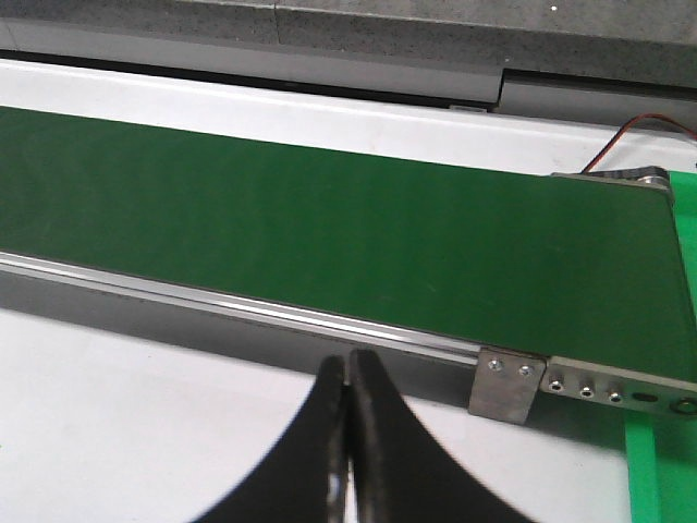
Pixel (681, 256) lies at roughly 319 millimeters from the camera.
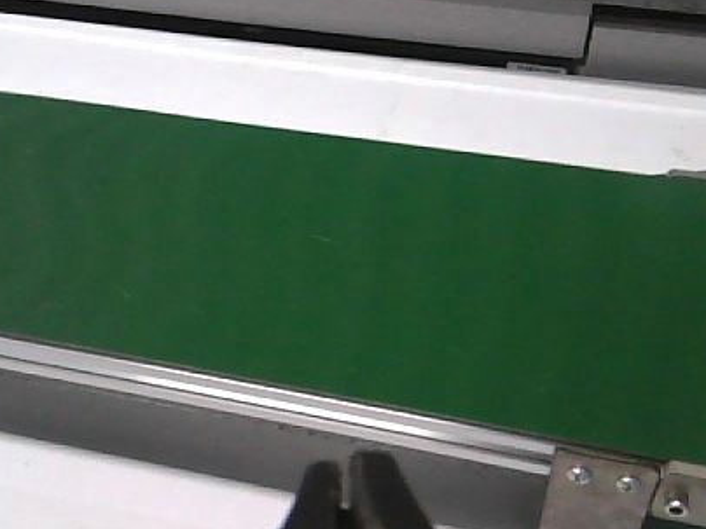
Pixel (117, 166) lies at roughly 391 millimeters from the camera.
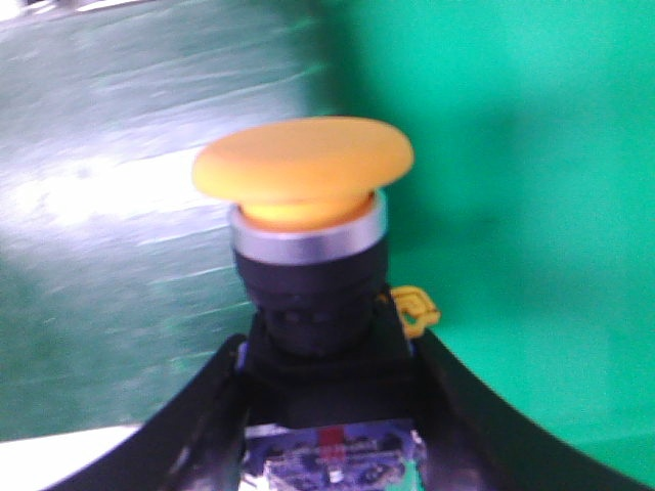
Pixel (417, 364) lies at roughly 100 millimeters from the camera.
